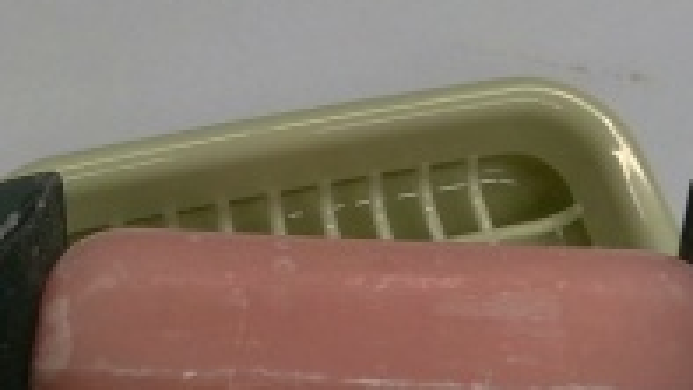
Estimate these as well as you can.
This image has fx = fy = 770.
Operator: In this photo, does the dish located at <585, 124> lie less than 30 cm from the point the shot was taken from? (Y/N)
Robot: Y
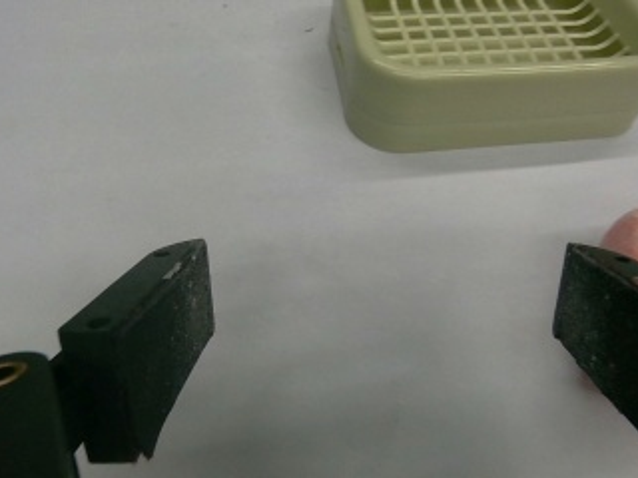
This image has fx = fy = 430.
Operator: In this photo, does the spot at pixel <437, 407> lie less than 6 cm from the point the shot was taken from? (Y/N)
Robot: N
